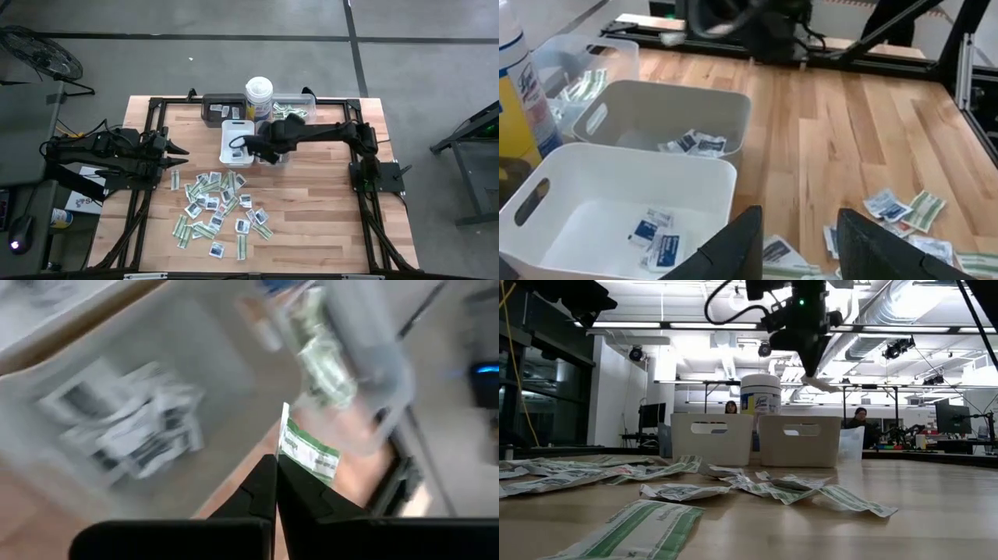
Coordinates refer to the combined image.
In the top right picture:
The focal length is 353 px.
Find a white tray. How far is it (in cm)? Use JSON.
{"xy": [527, 204], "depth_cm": 32.7}
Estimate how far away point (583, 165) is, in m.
0.381
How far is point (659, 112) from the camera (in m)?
0.503
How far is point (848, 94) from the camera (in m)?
0.675
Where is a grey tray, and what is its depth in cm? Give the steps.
Location: (733, 111)
Endpoints: (587, 108), (746, 128)
Size in pixels = √((746 - 587)² + (128 - 108)²) = 160 px
Real size ≈ 20.2 cm
Depth = focal length × real size / size in pixels = 353 × 20.2 / 160 = 44.6 cm
